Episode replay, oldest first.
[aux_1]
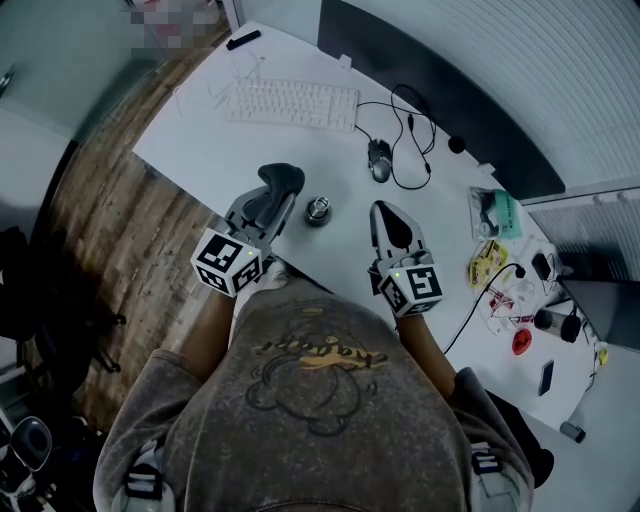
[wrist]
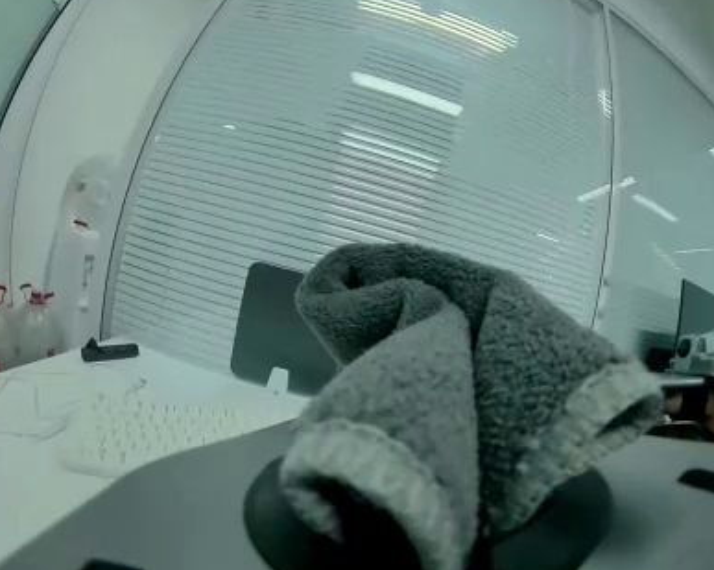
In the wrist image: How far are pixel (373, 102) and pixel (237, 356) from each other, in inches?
The direct distance between pixel (373, 102) and pixel (237, 356) works out to 25.1 inches.
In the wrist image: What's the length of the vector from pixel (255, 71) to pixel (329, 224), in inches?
Pixel (329, 224) lies at a distance from pixel (255, 71) of about 17.1 inches.
